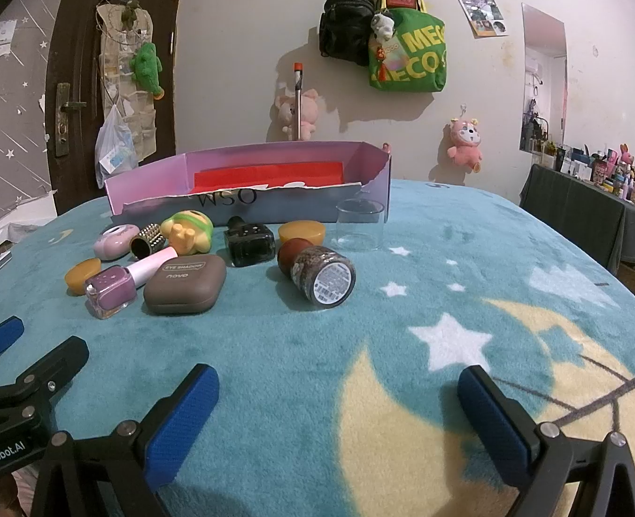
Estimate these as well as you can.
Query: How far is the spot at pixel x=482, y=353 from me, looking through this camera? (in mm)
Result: Approximately 116 millimetres.
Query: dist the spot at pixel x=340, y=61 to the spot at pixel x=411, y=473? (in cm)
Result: Estimated: 138.3 centimetres.
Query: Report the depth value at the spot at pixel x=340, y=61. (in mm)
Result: Somewhere near 1071 millimetres.
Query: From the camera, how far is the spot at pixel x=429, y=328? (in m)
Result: 0.136 metres from the camera.
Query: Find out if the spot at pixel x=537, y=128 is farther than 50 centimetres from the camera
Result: Yep.
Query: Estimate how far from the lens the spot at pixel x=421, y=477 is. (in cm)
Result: Maybe 6.8 centimetres.
